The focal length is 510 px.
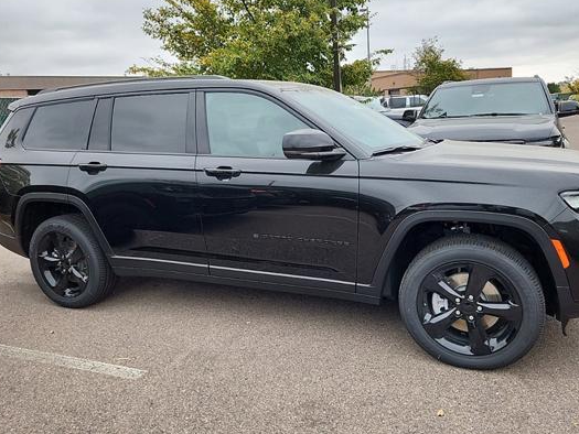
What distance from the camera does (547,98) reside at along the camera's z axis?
673cm

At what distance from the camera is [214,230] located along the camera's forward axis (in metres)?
3.57

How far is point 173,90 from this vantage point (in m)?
3.72

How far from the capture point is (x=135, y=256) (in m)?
3.94

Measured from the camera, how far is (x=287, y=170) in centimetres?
327

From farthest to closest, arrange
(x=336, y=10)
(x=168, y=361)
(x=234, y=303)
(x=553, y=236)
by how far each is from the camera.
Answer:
1. (x=336, y=10)
2. (x=234, y=303)
3. (x=168, y=361)
4. (x=553, y=236)

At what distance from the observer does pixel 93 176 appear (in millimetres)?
3897

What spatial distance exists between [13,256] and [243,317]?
3.66 m

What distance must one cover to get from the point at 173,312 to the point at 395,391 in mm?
1972

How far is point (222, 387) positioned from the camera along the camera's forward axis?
295 cm

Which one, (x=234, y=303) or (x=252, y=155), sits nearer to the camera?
(x=252, y=155)

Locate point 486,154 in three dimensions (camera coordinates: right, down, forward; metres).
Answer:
(1.25, -0.39, 3.20)

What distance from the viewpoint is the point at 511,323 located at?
2898 millimetres

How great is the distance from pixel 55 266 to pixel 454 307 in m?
3.17

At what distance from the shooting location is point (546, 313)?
3.06 metres

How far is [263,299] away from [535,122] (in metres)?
3.91

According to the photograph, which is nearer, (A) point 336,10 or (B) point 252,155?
(B) point 252,155

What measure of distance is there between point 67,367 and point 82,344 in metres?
0.33

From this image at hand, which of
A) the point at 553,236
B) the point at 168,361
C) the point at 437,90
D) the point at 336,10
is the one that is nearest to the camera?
the point at 553,236

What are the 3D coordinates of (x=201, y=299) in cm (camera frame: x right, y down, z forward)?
(-74, 69, 433)

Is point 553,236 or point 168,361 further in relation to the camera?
point 168,361

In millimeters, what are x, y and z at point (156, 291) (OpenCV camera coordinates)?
(-1188, 663, 4586)

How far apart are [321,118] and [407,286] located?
120cm
